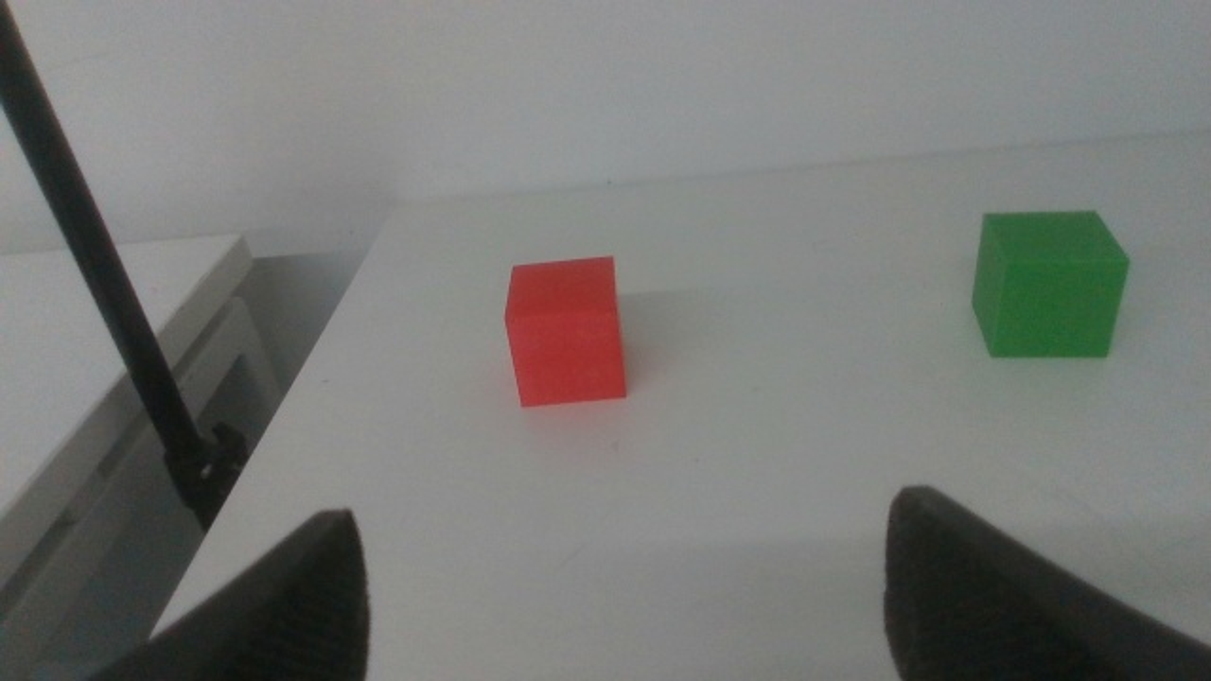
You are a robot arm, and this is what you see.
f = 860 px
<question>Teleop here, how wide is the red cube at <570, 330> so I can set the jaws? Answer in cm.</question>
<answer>The red cube at <570, 330> has a width of 5.3 cm.</answer>
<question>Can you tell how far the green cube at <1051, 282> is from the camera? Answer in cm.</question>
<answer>The green cube at <1051, 282> appears at a camera distance of 38.5 cm.</answer>
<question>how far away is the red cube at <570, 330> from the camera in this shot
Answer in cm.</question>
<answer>The distance from the camera to the red cube at <570, 330> is 39.7 cm.</answer>
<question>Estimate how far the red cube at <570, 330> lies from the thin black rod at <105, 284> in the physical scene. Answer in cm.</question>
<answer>From the thin black rod at <105, 284> to the red cube at <570, 330> it is 23.4 cm.</answer>
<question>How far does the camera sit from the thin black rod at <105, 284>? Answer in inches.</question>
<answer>The range from the camera to the thin black rod at <105, 284> is 16.7 in.</answer>
